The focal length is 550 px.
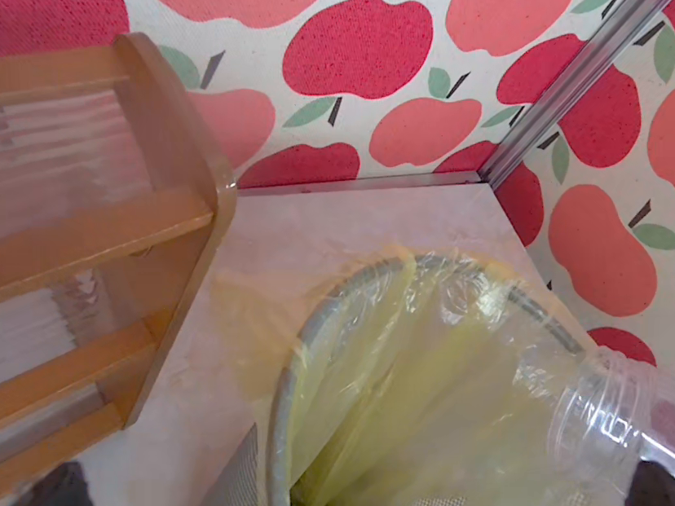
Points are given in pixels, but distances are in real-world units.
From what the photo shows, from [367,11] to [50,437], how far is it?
1.445 ft

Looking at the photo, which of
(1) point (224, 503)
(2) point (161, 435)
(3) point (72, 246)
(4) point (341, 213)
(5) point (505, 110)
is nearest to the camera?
(3) point (72, 246)

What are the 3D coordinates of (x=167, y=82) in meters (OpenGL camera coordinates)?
(-0.081, 0.077, -0.257)

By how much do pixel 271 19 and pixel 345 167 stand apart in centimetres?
27.7

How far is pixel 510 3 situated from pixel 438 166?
290 millimetres

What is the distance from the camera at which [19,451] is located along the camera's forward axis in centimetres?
42.2

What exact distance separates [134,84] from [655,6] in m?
0.687

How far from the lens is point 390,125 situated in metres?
0.710

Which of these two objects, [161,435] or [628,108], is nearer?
[161,435]

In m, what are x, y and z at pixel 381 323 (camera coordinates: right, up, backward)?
(0.025, -0.036, -0.318)

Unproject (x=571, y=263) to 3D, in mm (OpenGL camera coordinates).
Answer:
(361, -11, -836)

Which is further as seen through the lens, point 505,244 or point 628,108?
point 505,244

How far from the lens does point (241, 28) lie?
486 millimetres

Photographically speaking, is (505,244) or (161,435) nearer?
(161,435)

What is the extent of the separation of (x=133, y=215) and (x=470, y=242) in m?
0.614

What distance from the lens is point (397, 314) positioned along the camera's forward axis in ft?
1.065

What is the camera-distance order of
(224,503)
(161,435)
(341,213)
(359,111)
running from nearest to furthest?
(224,503) < (161,435) < (359,111) < (341,213)

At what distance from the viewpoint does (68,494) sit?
9.5 centimetres

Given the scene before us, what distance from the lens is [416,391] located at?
36.9 centimetres

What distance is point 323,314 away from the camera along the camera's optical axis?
0.910 feet

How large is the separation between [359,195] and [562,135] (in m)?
0.343

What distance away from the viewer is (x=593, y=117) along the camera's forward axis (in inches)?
30.24

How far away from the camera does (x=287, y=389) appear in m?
0.251
